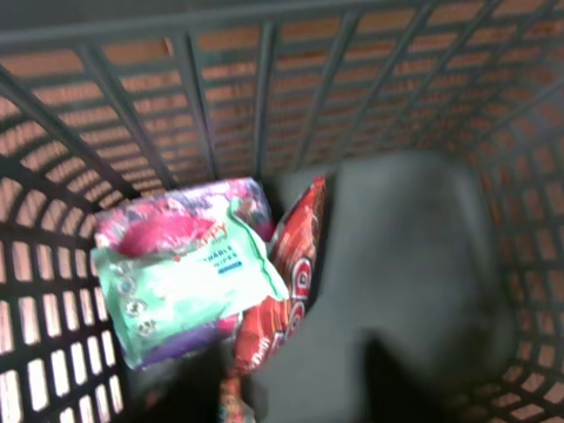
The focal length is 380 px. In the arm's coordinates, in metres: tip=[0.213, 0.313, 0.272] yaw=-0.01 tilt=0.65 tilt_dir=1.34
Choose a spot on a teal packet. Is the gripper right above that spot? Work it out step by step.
Teal packet: at (174, 291)
Spot straight below the gripper: (249, 304)
Offset right in the picture ≈ -0.050 m
Offset up in the picture ≈ 0.008 m
Picture right, in the arm's axes = (cos(yaw), sin(yaw)) = (cos(-0.01), sin(-0.01)) = (1.000, -0.010)
Picture up, in the arm's axes = (-sin(yaw), cos(yaw)) = (0.010, 1.000)
Move = offset right · picture right + offset up · picture up = -0.050 · (1.000, -0.010) + 0.008 · (0.010, 1.000) = (-0.050, 0.009) m
Goal = tip + move = (0.213, 0.313) + (-0.050, 0.009) = (0.163, 0.322) m
Distance to move = √((-0.050)² + 0.009²) = 0.051 m
Lined up (within 0.02 m)? 0.051 ≥ 0.02, so no
